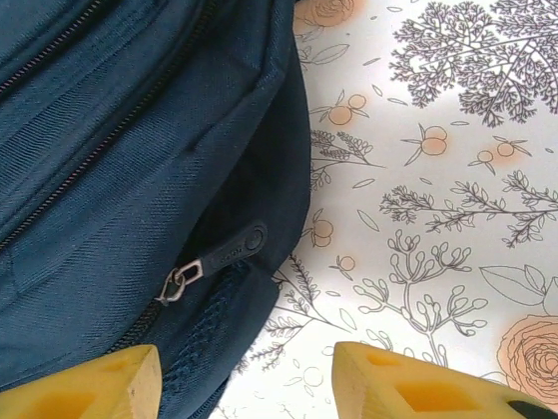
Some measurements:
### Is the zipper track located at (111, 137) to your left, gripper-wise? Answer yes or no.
Yes.

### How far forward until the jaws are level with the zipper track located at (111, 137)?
0.043 m from the fingertips.

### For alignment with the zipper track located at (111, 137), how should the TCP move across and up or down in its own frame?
You'd move 0.039 m left and 0.044 m up.

